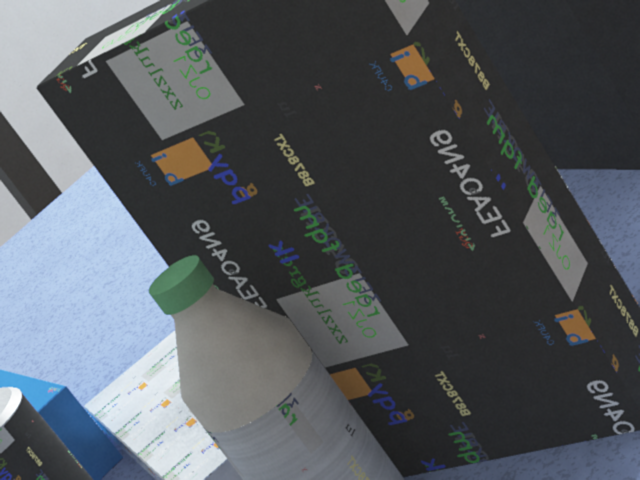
The real-world distance between the surface at (298, 442) and the bottle at pixel (262, 387) is approximately 3.5cm.
The estimated depth of the bottle at pixel (262, 387) from the camera is 69.5cm.
The camera's distance to the surface at (37, 451) comes out to 91.8cm.
Seen from the camera, the surface at (416, 387) lies at a depth of 75.0cm.
A string stretched from the surface at (101, 407) to the surface at (224, 471) would measure 20.9cm.
Between the surface at (101, 407) and the surface at (221, 391), the one more in the foreground is the surface at (221, 391).
